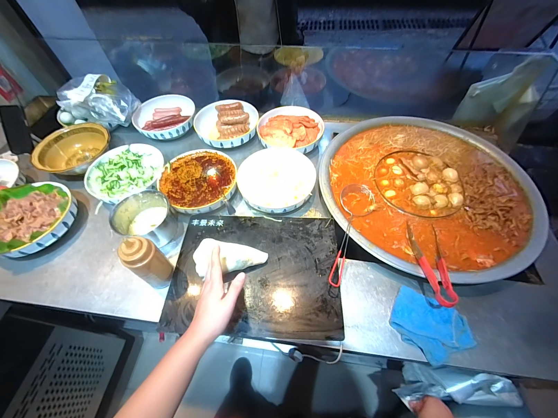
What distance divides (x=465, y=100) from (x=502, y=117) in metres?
0.14

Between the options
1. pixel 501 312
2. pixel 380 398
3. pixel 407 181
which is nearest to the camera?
pixel 501 312

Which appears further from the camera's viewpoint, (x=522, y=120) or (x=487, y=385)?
(x=522, y=120)

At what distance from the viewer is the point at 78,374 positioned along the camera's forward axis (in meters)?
0.85

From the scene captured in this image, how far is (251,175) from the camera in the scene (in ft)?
2.35

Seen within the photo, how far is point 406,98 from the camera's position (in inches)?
38.86

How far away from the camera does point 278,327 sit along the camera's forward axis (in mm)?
514

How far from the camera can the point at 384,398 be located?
1.09m

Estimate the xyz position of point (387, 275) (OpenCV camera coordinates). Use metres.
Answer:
(0.268, 0.164, 0.598)

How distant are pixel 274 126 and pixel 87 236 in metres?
0.66

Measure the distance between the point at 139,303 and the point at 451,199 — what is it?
33.85 inches

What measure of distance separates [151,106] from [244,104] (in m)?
0.38

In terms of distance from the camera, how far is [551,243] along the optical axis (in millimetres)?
615

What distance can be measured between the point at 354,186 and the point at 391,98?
0.54 meters

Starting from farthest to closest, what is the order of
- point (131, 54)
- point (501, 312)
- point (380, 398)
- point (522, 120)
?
point (380, 398)
point (131, 54)
point (522, 120)
point (501, 312)

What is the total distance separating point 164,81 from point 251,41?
16.26 inches

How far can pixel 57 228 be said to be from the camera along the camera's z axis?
627 mm

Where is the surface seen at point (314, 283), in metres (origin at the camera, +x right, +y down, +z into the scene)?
(0.083, 0.174, 0.564)

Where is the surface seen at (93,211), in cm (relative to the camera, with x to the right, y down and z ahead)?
(-55.8, 0.7, 72.9)

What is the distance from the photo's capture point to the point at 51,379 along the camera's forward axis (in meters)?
0.75

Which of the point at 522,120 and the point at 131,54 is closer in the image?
the point at 522,120

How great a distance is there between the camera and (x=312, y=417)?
1053 mm
